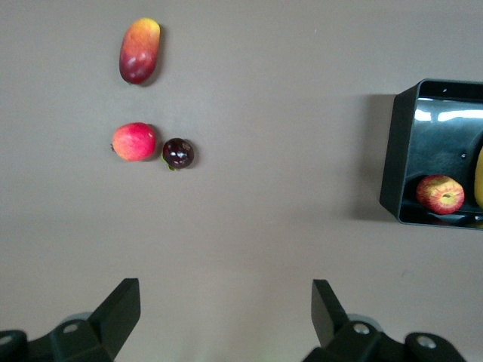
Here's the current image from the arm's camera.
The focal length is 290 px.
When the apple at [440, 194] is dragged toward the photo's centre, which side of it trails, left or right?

Right

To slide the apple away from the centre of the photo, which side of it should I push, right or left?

Left

